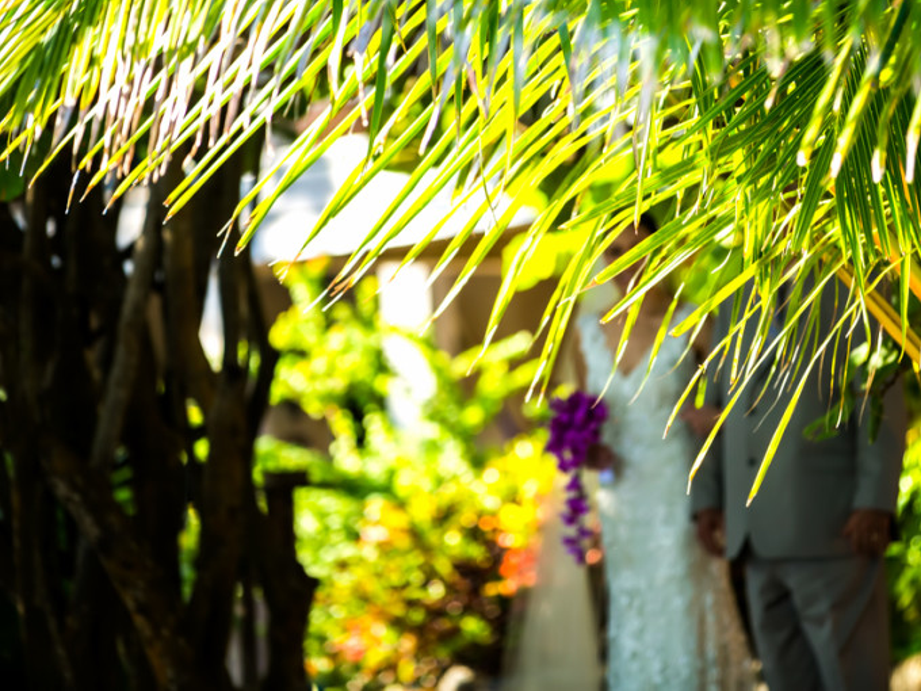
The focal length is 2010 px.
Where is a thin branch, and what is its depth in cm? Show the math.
Position in the image: (130, 333)
Edge pixels: (99, 466), (160, 186)
Size in pixels = sqrt((160 - 99)**2 + (466 - 186)**2) = 287 px
Actual size ~ 65.6 cm
Distance from the camera = focal length * actual size / size in pixels = 2010 * 65.6 / 287 = 459.4 cm
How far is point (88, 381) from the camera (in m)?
4.842
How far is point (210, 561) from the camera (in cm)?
477.2
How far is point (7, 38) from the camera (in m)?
2.658
